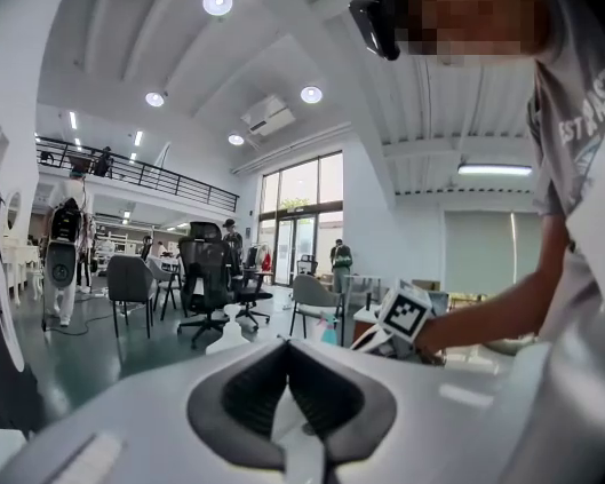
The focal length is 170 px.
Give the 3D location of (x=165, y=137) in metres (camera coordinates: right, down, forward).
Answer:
(-4.689, -3.799, 4.483)

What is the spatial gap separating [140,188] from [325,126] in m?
5.798

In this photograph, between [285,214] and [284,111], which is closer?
[284,111]

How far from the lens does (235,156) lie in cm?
678.1

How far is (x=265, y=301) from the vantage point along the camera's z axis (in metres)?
3.423

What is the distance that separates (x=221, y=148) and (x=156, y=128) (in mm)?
2646

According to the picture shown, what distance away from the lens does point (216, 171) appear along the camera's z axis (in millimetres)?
6185

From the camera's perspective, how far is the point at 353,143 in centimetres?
465.1

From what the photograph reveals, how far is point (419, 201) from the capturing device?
11.937 ft

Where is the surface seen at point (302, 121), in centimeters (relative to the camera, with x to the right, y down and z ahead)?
(7.7, -397.8, 513.3)

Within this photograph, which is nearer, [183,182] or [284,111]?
[284,111]

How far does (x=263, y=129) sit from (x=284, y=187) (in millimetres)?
2073

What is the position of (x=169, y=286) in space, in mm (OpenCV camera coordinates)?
(-1648, 547, 1738)

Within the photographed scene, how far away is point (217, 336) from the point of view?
155.8 cm

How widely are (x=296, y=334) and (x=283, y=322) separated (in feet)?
1.494

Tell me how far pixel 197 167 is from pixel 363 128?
615.9 centimetres

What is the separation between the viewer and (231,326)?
0.311 m

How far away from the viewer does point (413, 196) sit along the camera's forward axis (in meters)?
3.719

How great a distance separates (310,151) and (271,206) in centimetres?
235.6

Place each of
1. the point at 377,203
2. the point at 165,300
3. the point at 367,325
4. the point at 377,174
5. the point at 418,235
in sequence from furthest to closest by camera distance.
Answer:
1. the point at 377,203
2. the point at 418,235
3. the point at 377,174
4. the point at 165,300
5. the point at 367,325

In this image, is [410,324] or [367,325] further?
[367,325]

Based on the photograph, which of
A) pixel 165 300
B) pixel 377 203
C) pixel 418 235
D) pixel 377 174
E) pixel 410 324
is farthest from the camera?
pixel 377 203

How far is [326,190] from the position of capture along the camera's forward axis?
519.8 centimetres
